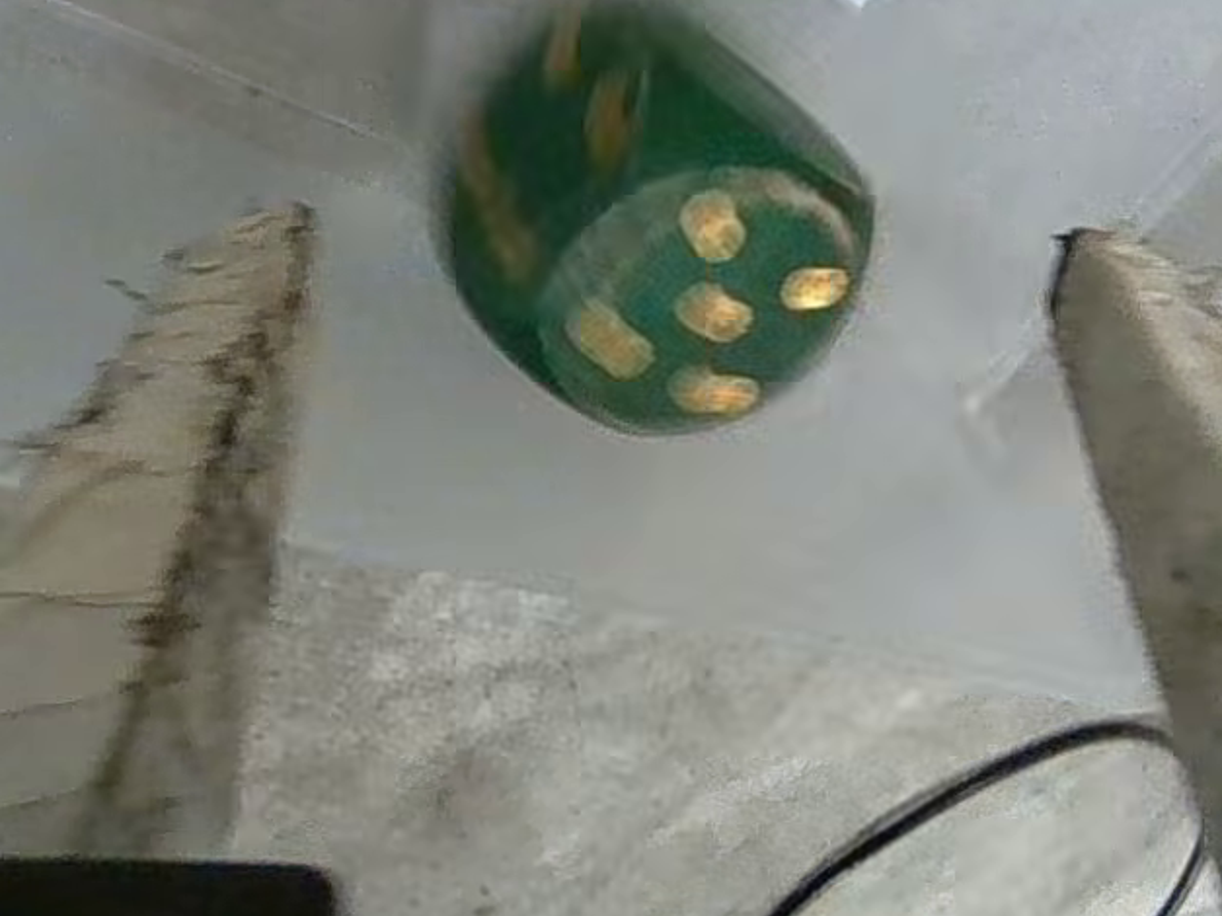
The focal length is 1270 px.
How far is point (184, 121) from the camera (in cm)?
19.5
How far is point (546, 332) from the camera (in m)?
0.180
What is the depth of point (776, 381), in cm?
19.8
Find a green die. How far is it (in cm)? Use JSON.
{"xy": [653, 195], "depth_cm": 17.3}
